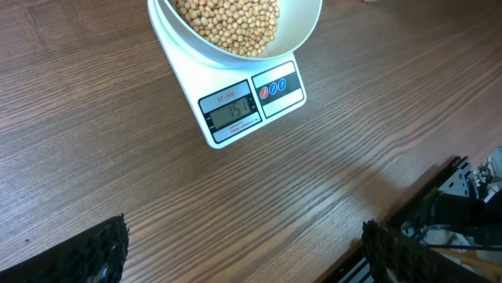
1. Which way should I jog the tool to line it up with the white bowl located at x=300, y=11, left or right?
right
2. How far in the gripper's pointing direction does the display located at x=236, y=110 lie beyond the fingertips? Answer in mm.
217 mm
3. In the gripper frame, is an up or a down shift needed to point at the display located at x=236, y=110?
down
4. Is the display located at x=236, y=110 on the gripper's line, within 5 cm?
yes
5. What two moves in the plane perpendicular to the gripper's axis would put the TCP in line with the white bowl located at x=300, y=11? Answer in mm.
right: 52 mm / up: 78 mm
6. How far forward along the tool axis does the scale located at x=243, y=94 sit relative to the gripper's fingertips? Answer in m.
0.227 m
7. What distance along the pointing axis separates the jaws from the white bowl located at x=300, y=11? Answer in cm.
23.5 cm
